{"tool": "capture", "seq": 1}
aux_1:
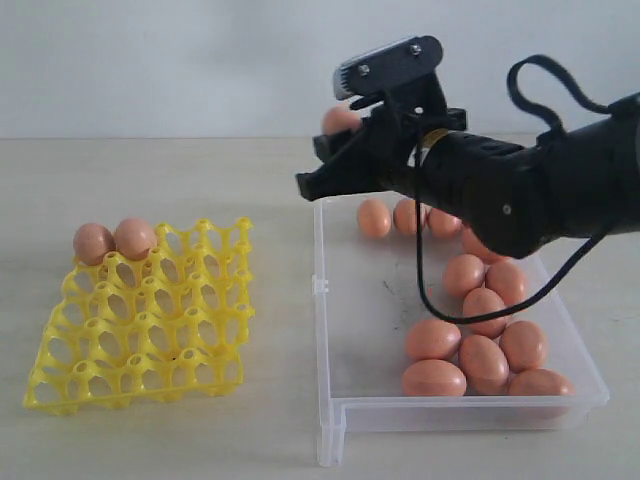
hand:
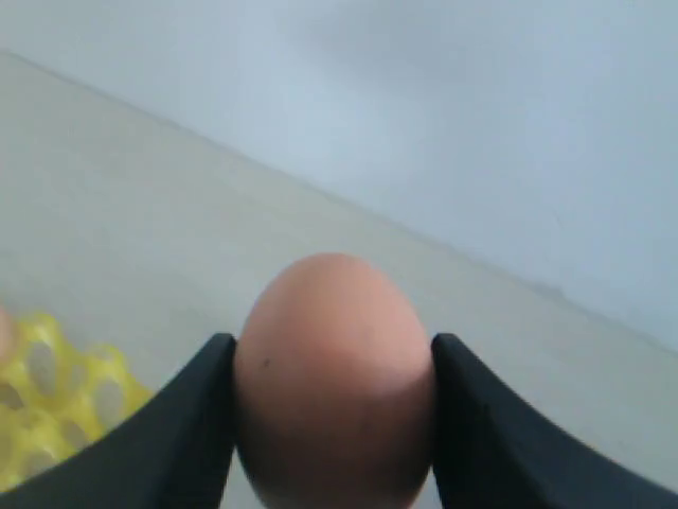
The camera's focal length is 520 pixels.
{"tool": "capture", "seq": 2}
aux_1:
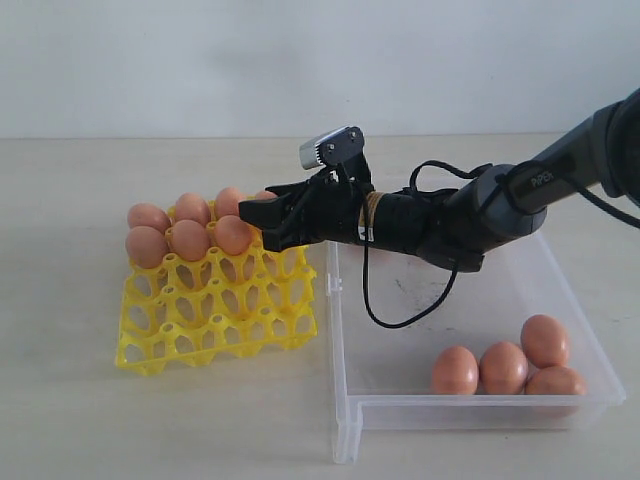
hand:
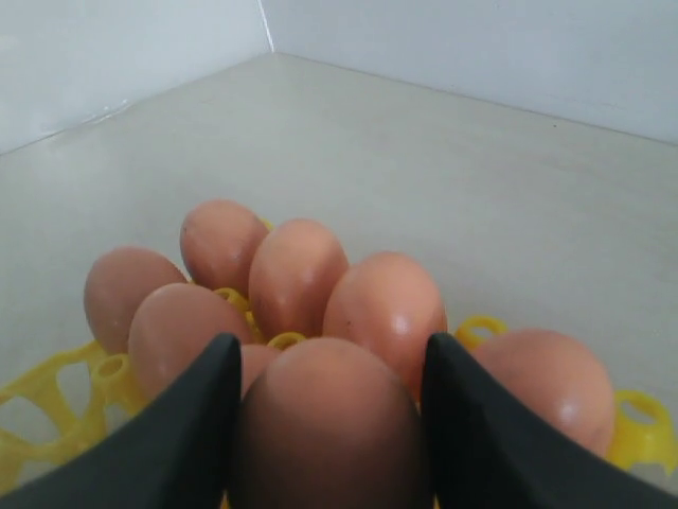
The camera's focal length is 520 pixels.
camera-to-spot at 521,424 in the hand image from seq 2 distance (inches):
3.0
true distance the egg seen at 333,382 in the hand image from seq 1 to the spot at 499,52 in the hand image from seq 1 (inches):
11.7
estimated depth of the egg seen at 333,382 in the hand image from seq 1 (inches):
3.6
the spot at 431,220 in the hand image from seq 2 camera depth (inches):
13.0
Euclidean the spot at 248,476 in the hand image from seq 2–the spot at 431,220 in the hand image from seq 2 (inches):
10.9
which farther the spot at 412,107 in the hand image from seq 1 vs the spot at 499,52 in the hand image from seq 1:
spot at 412,107 in the hand image from seq 1
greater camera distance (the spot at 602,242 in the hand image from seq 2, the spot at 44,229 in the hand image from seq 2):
spot at 44,229 in the hand image from seq 2
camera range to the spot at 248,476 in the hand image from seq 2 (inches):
2.6
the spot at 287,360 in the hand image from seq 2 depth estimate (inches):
4.0
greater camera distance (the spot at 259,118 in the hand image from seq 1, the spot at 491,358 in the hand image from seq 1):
spot at 259,118 in the hand image from seq 1
